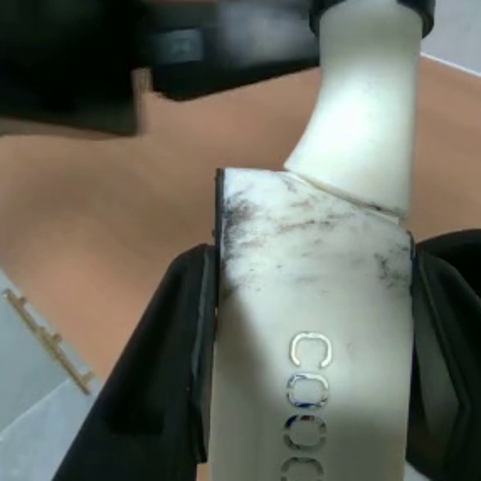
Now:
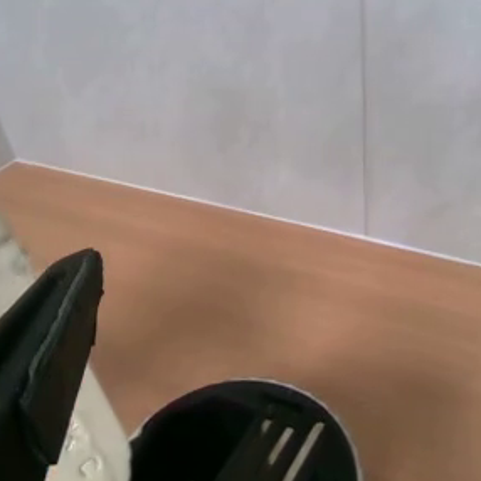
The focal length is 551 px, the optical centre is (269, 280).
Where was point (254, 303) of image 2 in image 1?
[437, 169]
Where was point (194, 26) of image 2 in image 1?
out of view
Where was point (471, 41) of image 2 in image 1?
out of view
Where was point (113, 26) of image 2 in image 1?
out of view
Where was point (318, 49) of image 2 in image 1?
out of view
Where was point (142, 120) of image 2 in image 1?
out of view
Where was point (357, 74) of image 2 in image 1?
out of view
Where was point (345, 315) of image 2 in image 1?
out of view
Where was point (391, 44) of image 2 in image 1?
out of view
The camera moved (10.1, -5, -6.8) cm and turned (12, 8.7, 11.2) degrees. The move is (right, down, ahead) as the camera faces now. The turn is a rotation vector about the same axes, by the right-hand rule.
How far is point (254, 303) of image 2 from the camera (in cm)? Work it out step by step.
Same point in image 1: (437, 169)
Lens distortion: small
Corrected for the turn = (437, 169) rotated by (-12, -8.7, -11.2) degrees = (334, 266)
Disparity in x = 334 - 254 = 80 px
Pixels from centre = 334 - 269 = 65 px
Depth = (focal length * move right - pixels from centre * move ahead) / disparity = (551 * 10.1 - 65 * (-6.8)) / 80 = (5565.1 - (-442)) / 80 = 6007.1 / 80 = 75.1 cm
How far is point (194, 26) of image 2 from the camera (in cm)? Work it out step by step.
Same point in image 1: out of view, so can't triangulate
Depth by eye ~ 71.4 cm
